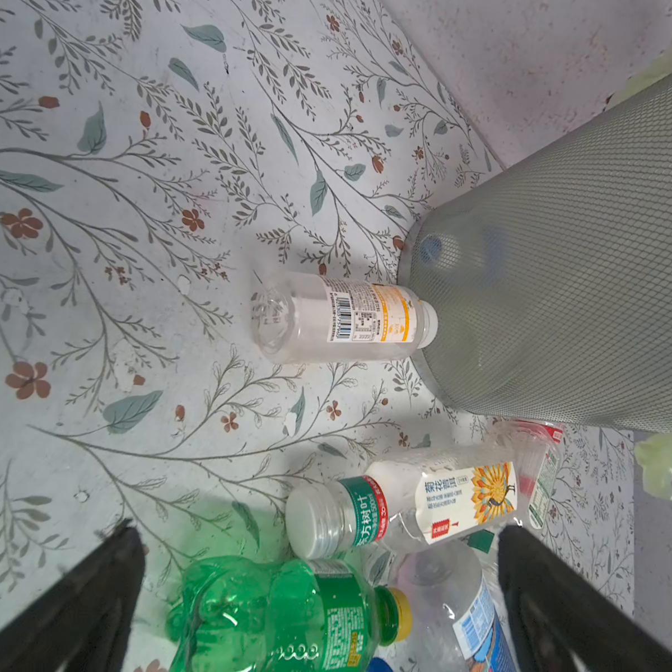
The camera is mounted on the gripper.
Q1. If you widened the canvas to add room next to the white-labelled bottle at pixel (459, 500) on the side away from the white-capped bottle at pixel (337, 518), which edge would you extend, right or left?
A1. right

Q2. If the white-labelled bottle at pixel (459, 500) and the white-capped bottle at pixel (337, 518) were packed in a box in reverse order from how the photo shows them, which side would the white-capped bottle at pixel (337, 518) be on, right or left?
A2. right

